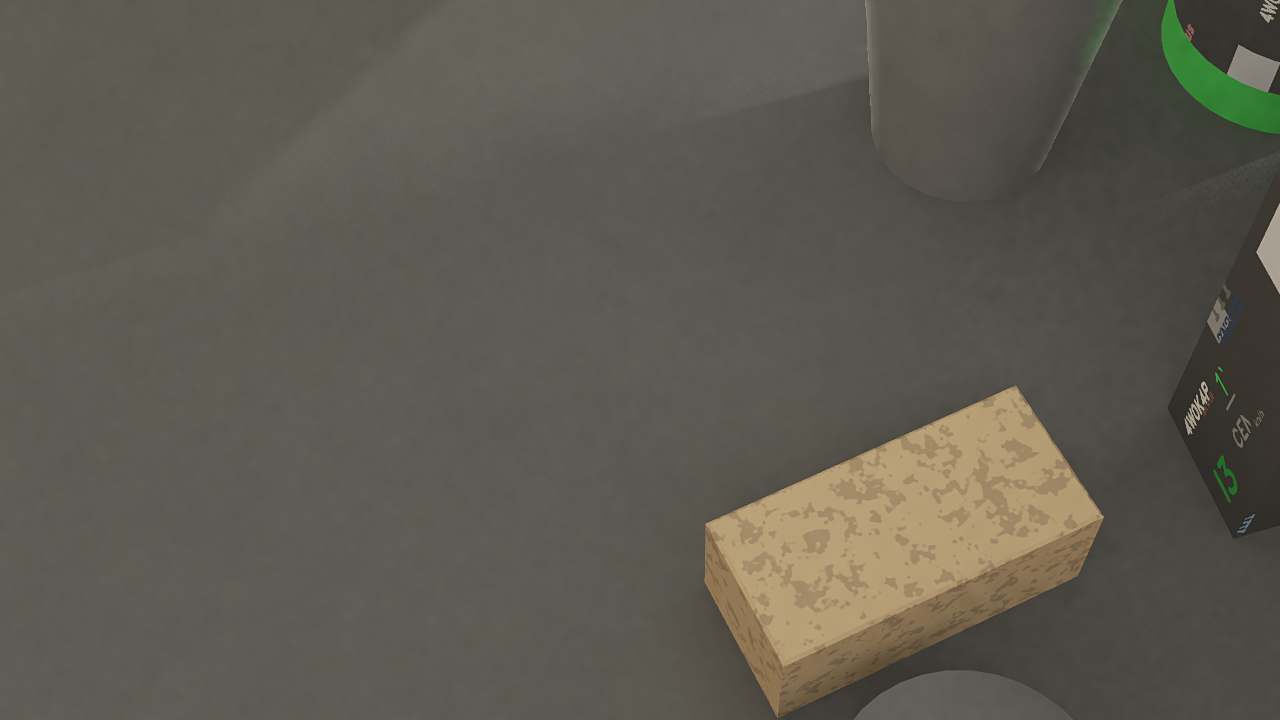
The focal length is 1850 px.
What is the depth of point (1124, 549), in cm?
41.6
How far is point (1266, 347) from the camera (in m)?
0.375
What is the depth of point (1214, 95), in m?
0.472
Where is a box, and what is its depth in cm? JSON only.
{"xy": [898, 549], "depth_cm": 38.2}
